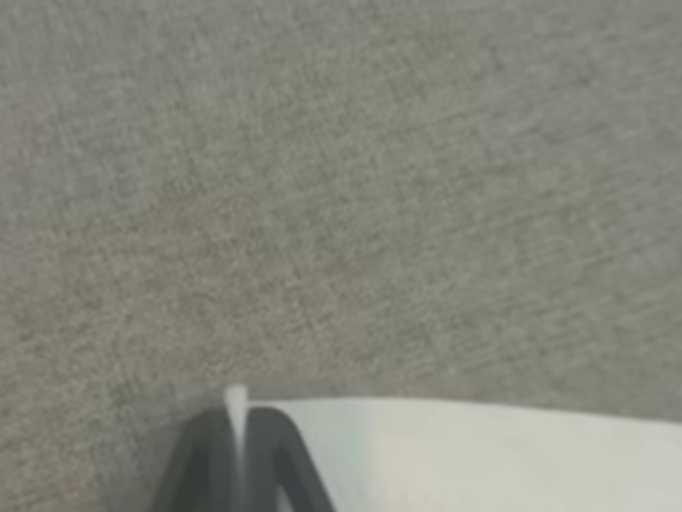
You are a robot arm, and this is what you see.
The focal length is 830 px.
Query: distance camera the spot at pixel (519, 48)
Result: 13.9 cm
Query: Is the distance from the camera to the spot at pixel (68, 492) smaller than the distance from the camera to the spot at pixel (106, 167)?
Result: Yes
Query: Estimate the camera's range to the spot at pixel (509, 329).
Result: 11.6 cm
